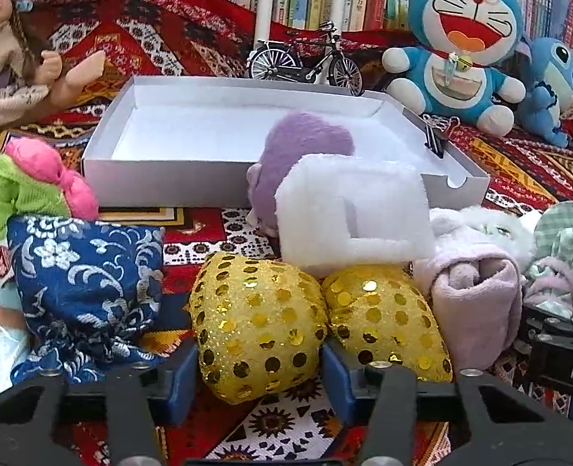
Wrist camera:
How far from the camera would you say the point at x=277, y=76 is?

Around 535 mm.

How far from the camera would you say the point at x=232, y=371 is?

Around 133 mm.

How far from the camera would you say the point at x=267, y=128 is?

Around 402 mm.

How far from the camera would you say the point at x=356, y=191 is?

Around 174 mm.

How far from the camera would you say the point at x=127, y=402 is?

Around 77 mm.

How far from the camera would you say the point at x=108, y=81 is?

Around 464 mm.

